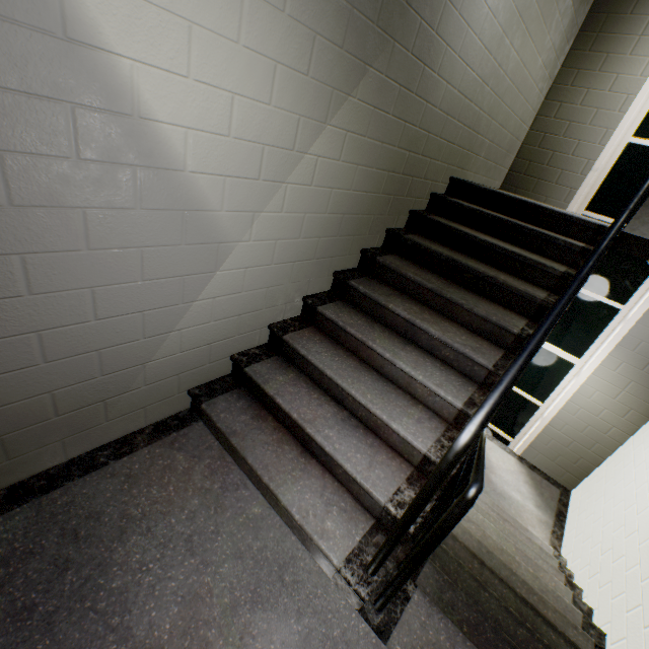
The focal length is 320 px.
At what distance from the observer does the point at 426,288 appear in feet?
8.20

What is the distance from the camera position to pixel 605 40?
3.62 metres

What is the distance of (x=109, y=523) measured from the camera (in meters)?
1.54

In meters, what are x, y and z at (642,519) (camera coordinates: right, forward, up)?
(2.94, 3.00, -1.80)

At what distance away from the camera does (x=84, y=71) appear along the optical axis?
3.37ft

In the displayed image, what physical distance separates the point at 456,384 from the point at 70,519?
214cm

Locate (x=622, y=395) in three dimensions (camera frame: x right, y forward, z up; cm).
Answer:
(389, 424, -93)

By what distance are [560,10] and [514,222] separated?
2320mm

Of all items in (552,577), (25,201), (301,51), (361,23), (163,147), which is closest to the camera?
(25,201)

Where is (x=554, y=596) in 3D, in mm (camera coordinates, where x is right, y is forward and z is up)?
(1879, 2654, -2227)

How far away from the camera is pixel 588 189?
4.05m

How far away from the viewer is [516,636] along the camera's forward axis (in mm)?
1891

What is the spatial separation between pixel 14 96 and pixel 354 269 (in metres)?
2.21

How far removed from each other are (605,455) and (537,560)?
7.28 feet

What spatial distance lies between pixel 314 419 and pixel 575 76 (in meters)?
5.00

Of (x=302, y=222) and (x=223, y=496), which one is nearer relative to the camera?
(x=223, y=496)

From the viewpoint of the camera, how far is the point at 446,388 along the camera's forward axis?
1965 millimetres

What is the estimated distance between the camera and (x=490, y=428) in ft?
18.6

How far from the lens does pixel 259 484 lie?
1.84 meters

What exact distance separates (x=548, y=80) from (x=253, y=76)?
426cm

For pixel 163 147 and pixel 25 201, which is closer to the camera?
pixel 25 201

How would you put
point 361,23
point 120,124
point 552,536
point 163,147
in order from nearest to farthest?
point 120,124 → point 163,147 → point 361,23 → point 552,536
